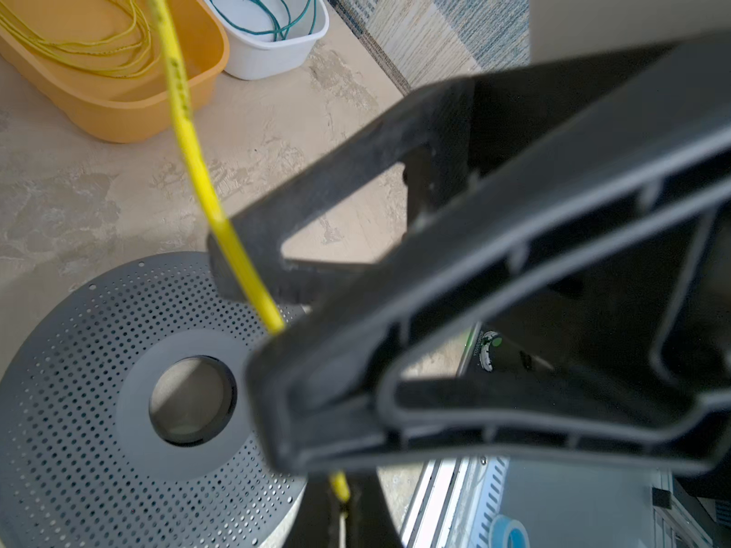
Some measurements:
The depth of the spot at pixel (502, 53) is 491 millimetres.
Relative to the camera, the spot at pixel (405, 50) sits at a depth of 554 millimetres.
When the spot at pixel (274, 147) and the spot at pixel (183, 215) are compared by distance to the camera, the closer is the spot at pixel (183, 215).
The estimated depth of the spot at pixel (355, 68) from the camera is 497 millimetres.
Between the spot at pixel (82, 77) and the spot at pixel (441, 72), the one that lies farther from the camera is the spot at pixel (441, 72).
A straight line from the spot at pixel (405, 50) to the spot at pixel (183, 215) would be 489 millimetres long.
